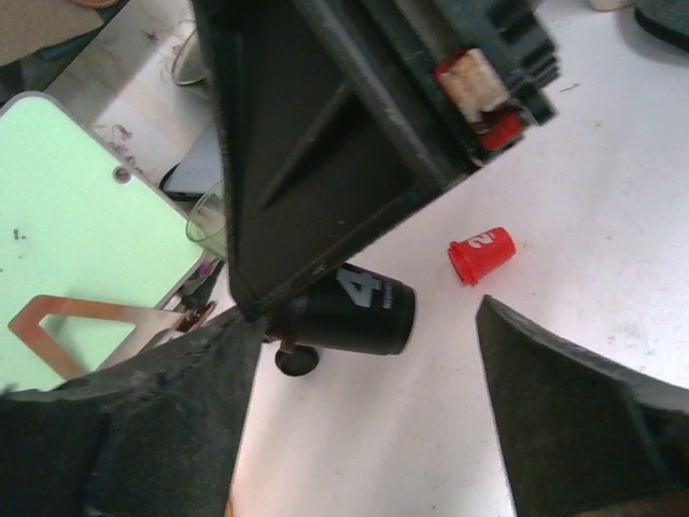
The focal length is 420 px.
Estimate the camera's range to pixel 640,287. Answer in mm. 257 mm
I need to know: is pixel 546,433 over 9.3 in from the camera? no
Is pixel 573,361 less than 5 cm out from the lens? no
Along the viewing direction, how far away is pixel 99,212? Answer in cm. 42.4 cm
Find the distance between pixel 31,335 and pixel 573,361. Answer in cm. 46.0 cm
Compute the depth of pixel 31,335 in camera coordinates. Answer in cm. 39.1 cm
